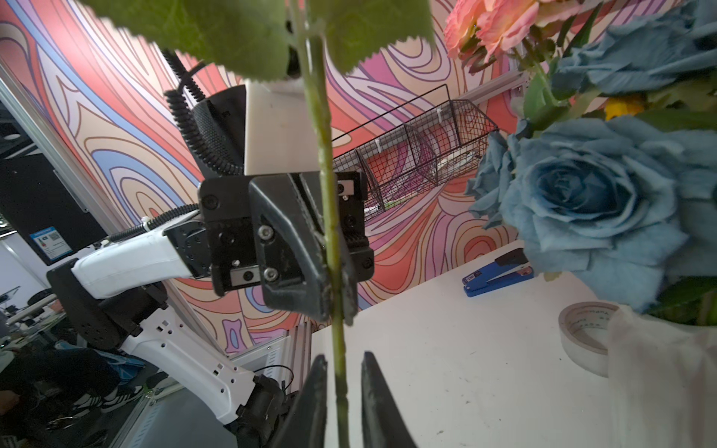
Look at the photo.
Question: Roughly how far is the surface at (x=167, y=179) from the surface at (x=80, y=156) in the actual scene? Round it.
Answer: 7 inches

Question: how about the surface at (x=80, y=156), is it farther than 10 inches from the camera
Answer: Yes

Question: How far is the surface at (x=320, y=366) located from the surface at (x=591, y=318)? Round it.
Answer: 22 inches

